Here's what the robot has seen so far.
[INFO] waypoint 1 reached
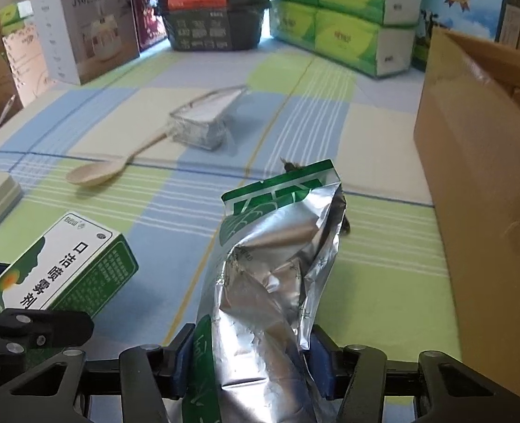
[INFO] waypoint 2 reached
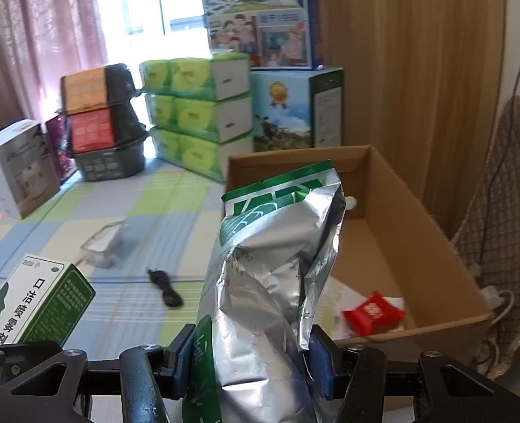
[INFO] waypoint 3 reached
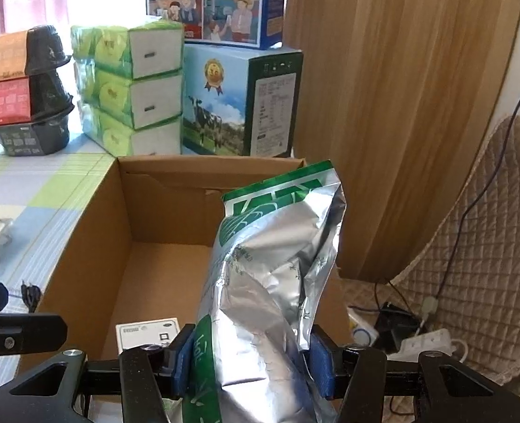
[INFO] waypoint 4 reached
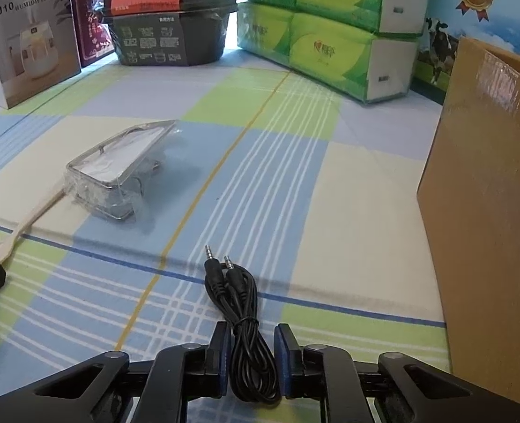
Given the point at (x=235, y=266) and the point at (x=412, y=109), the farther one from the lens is the point at (x=412, y=109).
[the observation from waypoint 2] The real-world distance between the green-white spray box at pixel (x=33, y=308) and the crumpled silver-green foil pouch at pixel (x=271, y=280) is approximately 13.3 centimetres.
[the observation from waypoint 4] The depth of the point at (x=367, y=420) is 5.7 centimetres.
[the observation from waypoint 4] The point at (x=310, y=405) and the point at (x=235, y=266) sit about 8.2 centimetres from each other.
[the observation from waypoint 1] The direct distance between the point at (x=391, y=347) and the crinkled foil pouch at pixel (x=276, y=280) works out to 10.3 centimetres.
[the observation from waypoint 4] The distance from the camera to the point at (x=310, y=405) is 13.1 centimetres.
